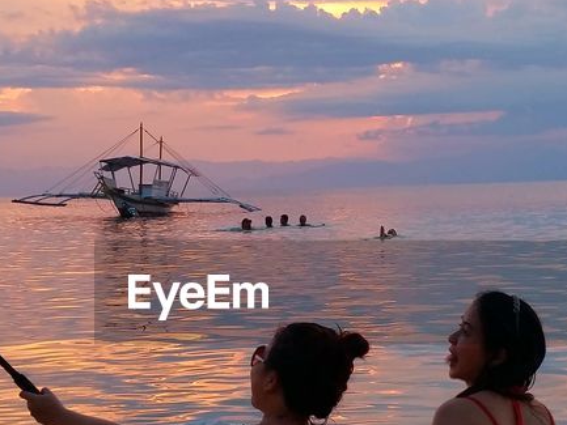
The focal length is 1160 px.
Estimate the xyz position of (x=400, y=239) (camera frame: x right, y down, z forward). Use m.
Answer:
(5.88, 1.40, 58.31)

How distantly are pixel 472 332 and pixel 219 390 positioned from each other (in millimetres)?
8593

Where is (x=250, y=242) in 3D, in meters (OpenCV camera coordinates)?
(-1.61, 1.53, 58.20)

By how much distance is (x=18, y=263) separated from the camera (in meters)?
42.1

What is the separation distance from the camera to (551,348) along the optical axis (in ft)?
53.6

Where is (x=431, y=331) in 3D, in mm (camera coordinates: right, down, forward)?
(2410, 1940, 18731)

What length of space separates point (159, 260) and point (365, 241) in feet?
49.0

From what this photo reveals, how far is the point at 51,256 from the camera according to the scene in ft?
152

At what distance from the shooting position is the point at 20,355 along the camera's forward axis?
16.9 metres

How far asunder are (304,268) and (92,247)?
18.7 metres

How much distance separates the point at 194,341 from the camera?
1775cm

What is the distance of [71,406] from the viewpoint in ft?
41.4

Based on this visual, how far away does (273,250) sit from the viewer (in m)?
51.0

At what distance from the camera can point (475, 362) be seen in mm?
4672

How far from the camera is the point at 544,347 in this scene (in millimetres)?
4388
